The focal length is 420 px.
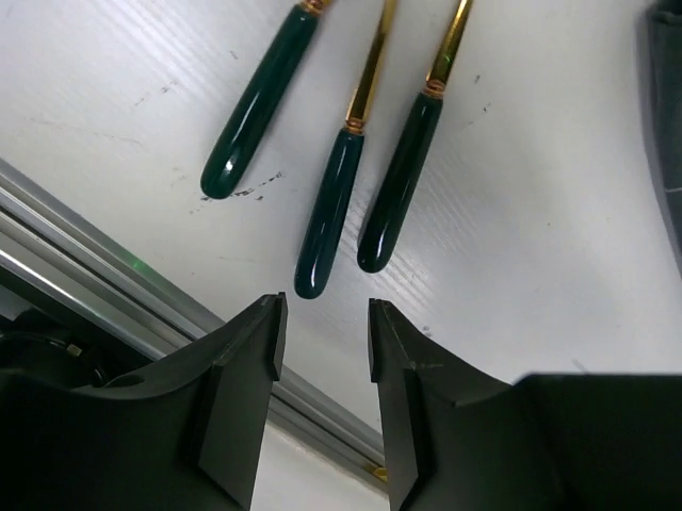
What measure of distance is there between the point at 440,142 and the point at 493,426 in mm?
142

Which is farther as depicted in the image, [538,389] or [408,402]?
[408,402]

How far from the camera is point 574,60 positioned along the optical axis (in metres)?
0.145

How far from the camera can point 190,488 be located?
7.3cm

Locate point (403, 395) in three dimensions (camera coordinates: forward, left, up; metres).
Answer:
(0.078, -0.012, -0.025)

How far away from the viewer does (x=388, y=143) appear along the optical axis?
0.547 feet

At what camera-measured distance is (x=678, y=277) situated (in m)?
0.198

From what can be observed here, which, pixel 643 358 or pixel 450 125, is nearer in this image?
pixel 450 125

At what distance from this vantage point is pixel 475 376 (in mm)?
79

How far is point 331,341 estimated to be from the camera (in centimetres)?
23.7

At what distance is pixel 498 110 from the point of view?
0.515 feet

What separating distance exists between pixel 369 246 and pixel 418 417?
12.5 centimetres

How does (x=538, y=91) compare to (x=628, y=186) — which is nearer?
(x=538, y=91)

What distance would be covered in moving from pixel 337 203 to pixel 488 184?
0.064m

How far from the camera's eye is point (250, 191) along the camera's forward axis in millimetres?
183

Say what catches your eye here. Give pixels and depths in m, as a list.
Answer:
- cutlery handles (247, 122): 0.155 m

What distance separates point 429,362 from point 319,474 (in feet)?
0.889

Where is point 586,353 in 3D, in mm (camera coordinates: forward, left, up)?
(233, -138, -53)
